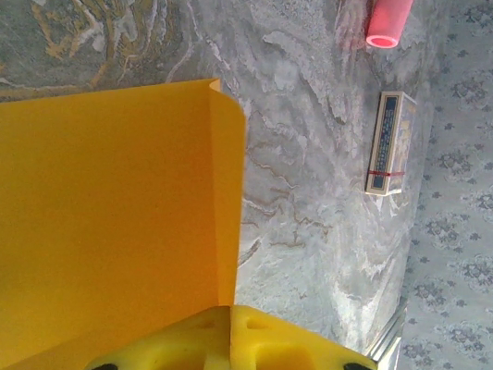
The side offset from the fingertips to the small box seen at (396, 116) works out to 14.2 cm right.
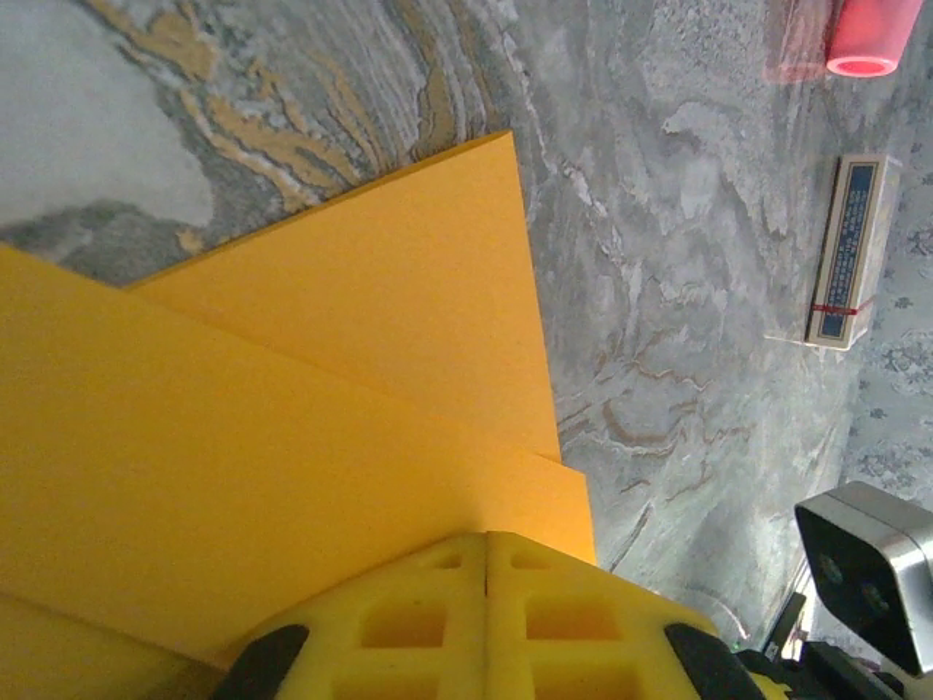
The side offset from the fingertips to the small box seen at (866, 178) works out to 17.1 cm right.
